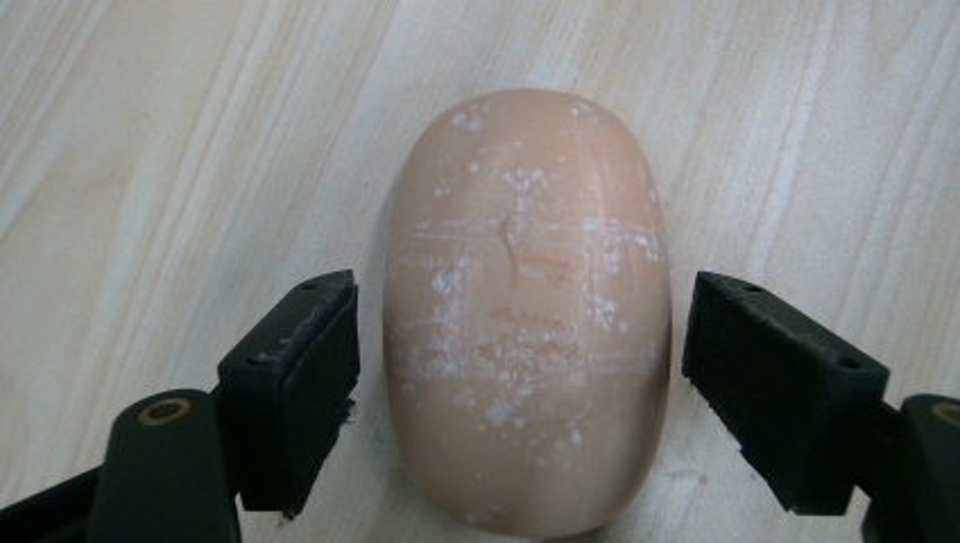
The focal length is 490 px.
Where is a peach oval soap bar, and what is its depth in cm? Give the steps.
Location: (528, 290)
Opposite edges: (386, 313), (669, 313)
Span in pixels = 669 − 386 = 283 px
Actual span ≈ 5.6 cm
Depth = focal length × actual span / span in pixels = 490 × 5.6 / 283 = 9.7 cm
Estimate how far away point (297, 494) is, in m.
0.069
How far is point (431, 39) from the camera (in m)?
0.127
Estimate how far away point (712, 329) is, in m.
0.088
